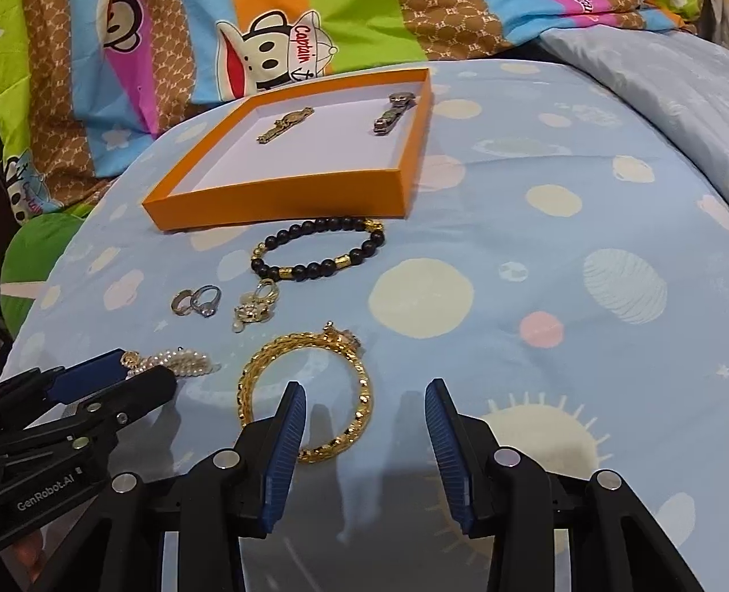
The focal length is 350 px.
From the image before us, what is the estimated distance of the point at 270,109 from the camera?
0.357 meters

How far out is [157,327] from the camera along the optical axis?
193mm

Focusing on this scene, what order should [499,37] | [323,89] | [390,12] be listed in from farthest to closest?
[390,12]
[499,37]
[323,89]

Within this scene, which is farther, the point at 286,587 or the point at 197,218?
the point at 197,218

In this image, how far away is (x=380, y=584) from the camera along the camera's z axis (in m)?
0.092

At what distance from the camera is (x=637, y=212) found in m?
0.165

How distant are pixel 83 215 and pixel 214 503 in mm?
724

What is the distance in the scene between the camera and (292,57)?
48.1cm

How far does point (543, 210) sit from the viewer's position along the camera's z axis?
181 millimetres

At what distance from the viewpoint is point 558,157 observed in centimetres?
21.1

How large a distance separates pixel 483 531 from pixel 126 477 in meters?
0.085

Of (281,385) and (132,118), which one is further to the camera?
(132,118)

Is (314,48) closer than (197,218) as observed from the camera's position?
No

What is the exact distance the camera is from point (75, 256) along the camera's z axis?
0.298 meters

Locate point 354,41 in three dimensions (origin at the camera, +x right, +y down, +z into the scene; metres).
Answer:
(-0.017, -0.424, 0.477)

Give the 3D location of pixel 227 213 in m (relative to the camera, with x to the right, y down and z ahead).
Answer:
(-0.093, -0.056, 0.224)

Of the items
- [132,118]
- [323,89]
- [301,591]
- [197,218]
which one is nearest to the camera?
[301,591]

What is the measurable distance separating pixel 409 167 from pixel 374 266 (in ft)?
0.219

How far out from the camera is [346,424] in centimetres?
13.2

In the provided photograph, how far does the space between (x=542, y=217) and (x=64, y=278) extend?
43.2 centimetres

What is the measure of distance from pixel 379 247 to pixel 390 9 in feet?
1.695

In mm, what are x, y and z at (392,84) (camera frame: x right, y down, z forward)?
(28, -215, 314)

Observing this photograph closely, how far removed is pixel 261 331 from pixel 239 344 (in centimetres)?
1.3
